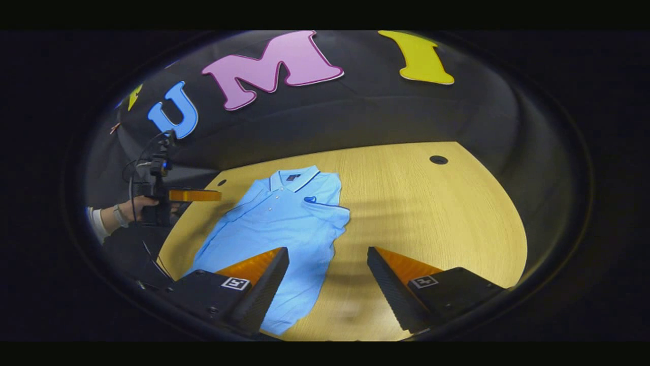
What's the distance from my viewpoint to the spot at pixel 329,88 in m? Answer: 0.337
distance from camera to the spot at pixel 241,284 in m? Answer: 0.065
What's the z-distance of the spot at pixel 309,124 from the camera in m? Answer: 0.457
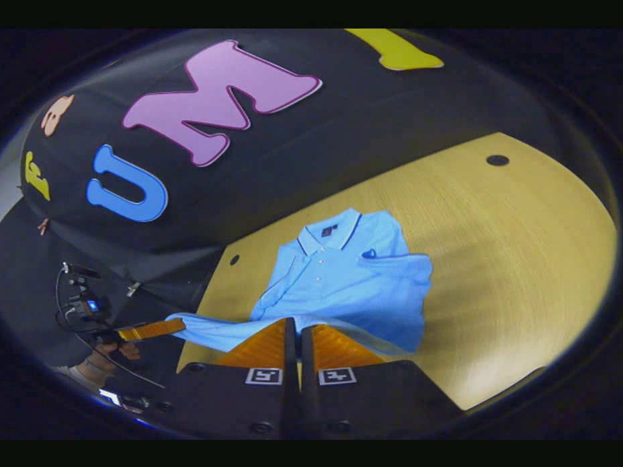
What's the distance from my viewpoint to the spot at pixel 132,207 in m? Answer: 0.478
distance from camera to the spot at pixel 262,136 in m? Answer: 0.446
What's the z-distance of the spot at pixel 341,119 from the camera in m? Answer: 0.423
